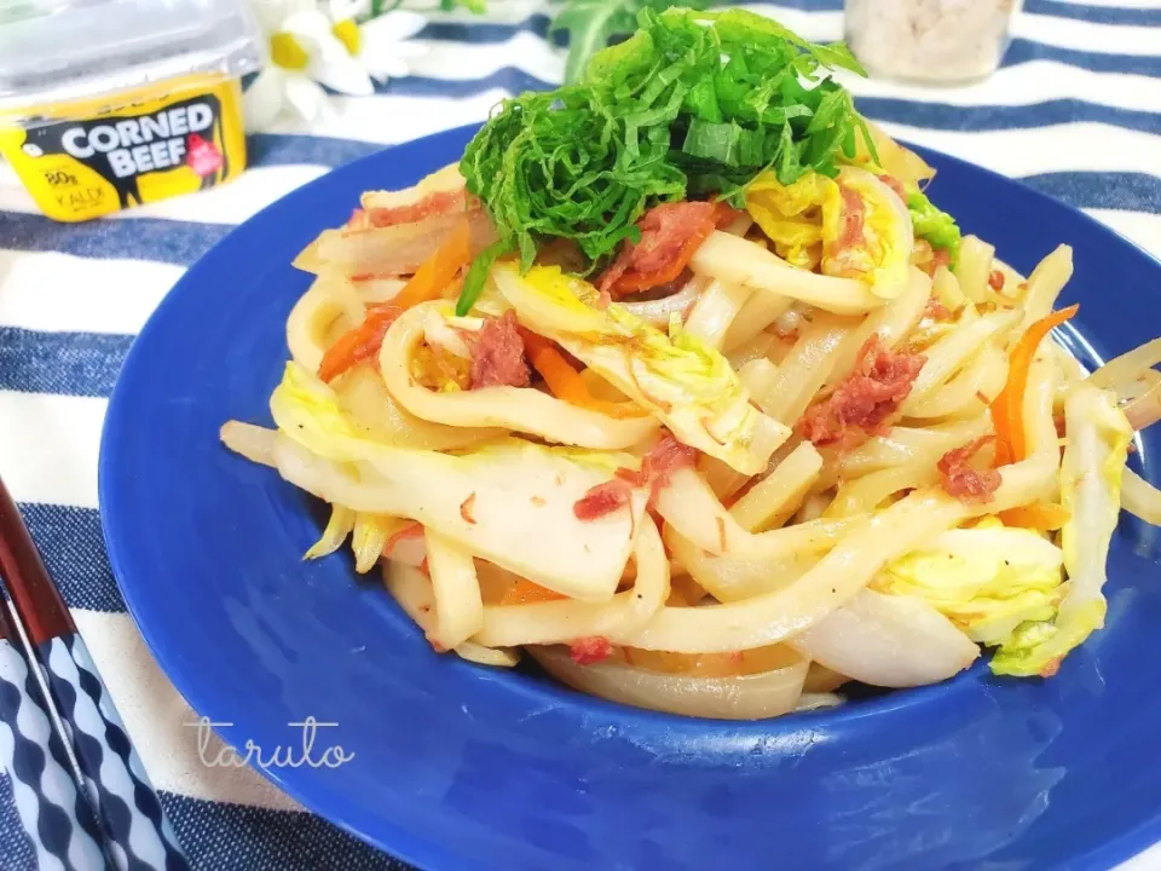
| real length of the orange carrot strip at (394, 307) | 1.8 in |
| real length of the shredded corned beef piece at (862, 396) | 1.1 in |
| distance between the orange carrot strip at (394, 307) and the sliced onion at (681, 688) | 4.2 in |
